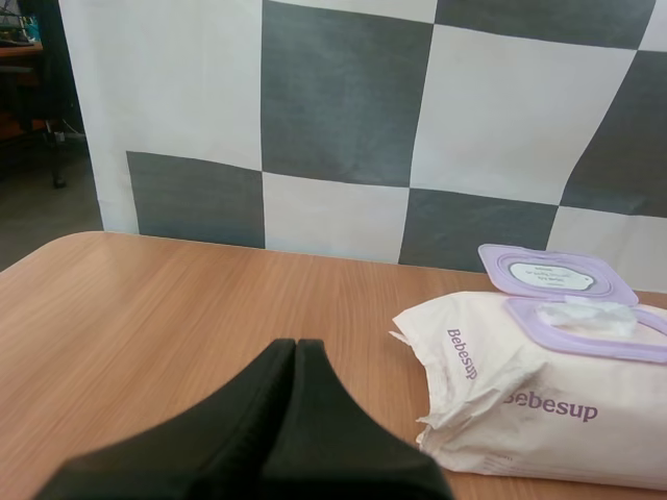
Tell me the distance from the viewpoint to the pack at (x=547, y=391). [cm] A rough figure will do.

21

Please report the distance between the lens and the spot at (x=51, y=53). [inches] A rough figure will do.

98

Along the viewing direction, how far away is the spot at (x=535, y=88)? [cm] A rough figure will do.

35

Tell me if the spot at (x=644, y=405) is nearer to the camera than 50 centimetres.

Yes

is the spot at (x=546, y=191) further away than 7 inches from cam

Yes

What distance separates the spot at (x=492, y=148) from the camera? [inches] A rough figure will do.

15

